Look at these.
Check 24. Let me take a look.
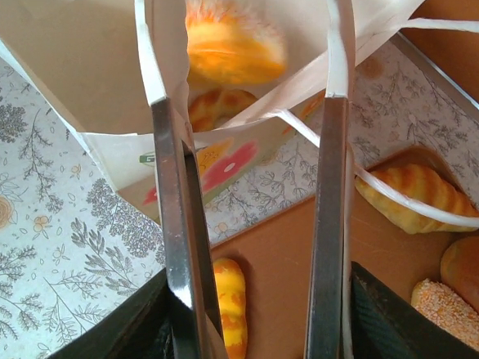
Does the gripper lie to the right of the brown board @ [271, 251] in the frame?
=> nope
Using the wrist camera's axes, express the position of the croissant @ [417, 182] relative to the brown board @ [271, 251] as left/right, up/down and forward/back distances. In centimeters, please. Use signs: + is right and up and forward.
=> (15.9, 7.7, -0.4)
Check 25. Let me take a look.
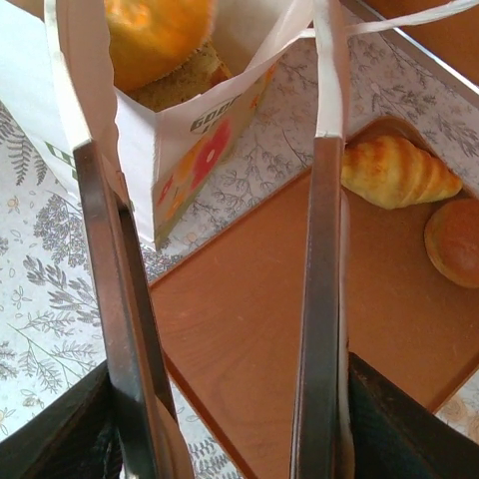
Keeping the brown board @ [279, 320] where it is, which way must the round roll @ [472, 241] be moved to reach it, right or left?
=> left
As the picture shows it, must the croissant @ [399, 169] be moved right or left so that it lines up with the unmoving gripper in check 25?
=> left
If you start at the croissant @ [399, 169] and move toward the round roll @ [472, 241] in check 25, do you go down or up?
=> down
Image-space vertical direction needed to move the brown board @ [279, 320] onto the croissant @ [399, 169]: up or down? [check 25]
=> up
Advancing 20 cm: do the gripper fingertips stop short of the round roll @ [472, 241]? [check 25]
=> yep
